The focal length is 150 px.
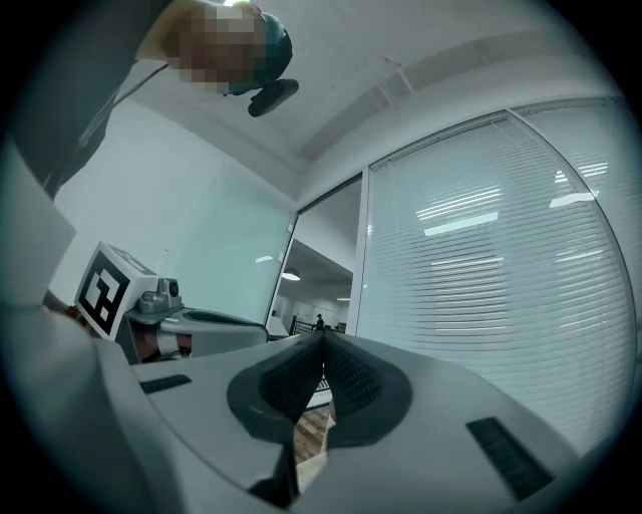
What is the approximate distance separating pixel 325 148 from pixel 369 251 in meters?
2.003

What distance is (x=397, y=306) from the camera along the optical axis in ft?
1.722

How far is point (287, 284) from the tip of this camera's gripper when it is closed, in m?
3.401

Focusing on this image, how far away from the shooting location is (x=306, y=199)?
1575 mm

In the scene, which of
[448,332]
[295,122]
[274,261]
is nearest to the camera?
[448,332]

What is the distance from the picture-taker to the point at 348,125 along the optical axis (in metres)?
1.632

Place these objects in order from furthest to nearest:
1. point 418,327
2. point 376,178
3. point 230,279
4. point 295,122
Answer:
point 295,122, point 230,279, point 376,178, point 418,327

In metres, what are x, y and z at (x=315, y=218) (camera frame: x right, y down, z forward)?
(-0.118, -0.546, 2.101)

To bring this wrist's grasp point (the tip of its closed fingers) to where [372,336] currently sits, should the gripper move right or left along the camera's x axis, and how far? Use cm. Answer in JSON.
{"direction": "right", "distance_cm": 19.7}

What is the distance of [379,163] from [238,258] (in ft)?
4.346

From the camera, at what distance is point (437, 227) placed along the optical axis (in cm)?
52.6

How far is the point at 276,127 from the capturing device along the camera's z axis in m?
1.730

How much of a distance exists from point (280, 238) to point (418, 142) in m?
1.375

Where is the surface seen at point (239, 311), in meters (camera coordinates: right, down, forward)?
(-0.677, 0.439, 1.083)

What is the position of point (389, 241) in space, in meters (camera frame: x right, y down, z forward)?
(0.309, -0.073, 0.676)

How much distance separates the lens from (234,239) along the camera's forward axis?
3.732 feet

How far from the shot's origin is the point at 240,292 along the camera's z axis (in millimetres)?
1117

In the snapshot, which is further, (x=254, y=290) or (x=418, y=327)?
(x=254, y=290)

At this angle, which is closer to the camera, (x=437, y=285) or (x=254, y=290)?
(x=437, y=285)

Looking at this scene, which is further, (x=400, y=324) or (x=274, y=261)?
(x=274, y=261)

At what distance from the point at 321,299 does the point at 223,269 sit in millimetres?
3006

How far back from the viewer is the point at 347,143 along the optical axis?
60.70 inches

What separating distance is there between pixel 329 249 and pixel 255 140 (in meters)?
1.817

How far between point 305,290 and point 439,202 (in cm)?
342.8

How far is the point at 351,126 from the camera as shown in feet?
5.368

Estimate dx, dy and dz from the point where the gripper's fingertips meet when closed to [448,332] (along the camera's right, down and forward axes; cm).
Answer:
(39.4, 18.2, 25.4)

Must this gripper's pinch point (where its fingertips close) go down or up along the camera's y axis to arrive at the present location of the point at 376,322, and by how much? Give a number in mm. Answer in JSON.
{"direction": "down", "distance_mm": 207}
